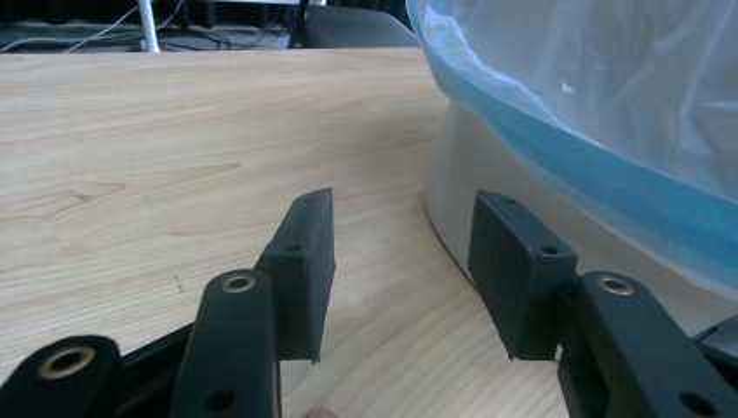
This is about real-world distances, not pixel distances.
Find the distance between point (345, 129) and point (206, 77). Roughly 140 millimetres.
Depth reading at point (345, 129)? Roughly 328 millimetres.
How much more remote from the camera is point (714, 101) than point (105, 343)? Roughly 49 millimetres.
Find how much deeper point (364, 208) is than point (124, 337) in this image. Roughly 95 millimetres.
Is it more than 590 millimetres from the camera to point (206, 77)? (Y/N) N.
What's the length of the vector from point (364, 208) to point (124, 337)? Roughly 152 millimetres.
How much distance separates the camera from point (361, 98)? Roughly 378 millimetres.
